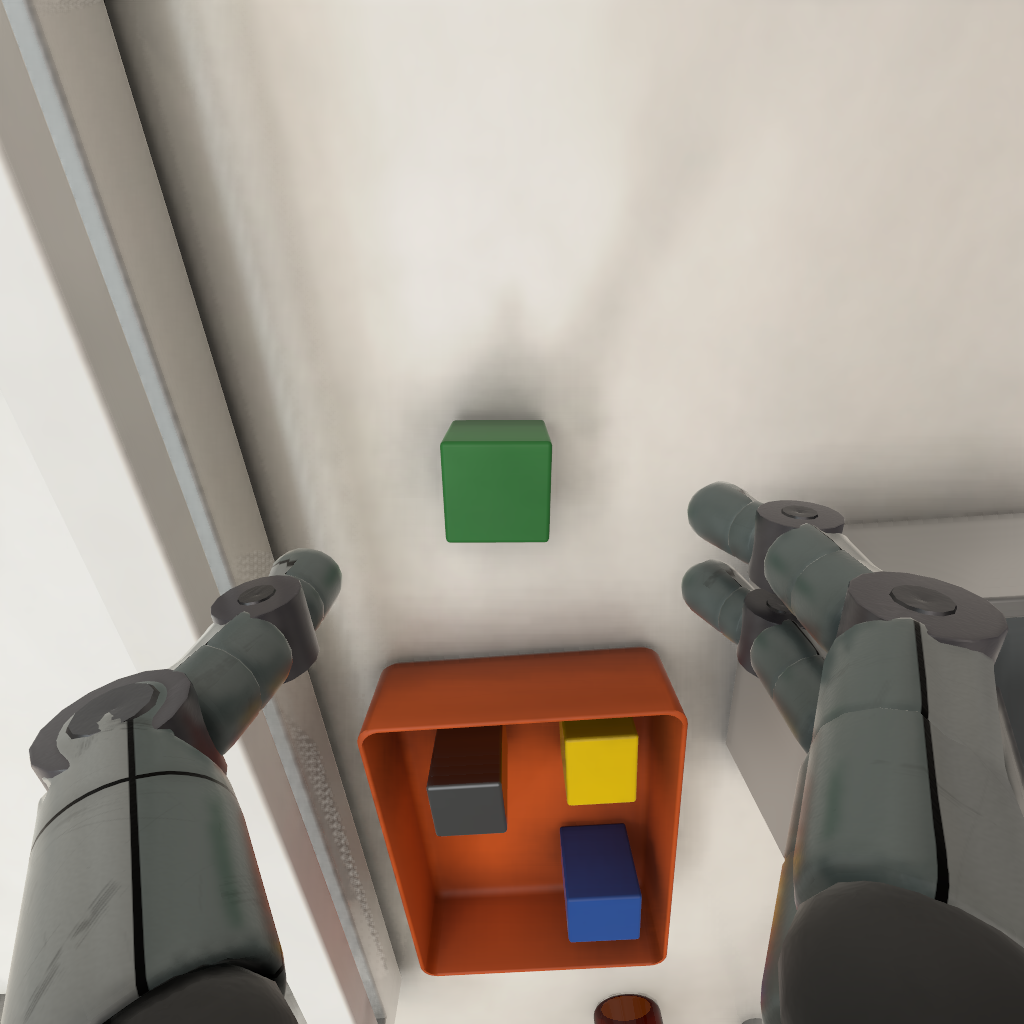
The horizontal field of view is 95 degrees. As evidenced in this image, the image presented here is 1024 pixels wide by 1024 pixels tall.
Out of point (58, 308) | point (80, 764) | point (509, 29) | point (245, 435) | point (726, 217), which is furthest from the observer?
point (245, 435)

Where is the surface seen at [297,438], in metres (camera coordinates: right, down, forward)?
(-0.101, -0.034, 0.218)

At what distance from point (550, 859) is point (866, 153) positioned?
1.412 ft

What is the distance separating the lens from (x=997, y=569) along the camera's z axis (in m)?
0.189

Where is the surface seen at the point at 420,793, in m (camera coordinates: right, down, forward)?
(-0.060, 0.186, 0.306)

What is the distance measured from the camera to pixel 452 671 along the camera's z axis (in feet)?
0.834

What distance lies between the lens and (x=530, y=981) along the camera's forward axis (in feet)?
1.319

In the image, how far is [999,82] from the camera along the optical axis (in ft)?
0.553

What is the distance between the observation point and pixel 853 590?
7.0 centimetres

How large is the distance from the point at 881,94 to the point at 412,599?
288mm

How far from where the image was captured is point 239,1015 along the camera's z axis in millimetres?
40

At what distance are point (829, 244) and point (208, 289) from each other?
0.256m

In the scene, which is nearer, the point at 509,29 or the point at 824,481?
the point at 509,29

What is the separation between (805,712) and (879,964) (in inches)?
2.37

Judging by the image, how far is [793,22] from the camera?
0.162 meters

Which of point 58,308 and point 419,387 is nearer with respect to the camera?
point 58,308

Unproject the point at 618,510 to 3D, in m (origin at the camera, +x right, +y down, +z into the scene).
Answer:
(0.053, -0.001, 0.233)

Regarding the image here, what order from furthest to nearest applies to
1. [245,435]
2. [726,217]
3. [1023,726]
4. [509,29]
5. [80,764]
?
1. [1023,726]
2. [245,435]
3. [726,217]
4. [509,29]
5. [80,764]

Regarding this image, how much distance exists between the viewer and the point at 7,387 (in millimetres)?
125

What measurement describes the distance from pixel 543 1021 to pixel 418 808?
0.312 meters

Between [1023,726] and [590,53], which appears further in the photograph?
[1023,726]

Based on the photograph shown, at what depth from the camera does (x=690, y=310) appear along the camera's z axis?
0.197m

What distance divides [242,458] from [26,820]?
28.0 cm
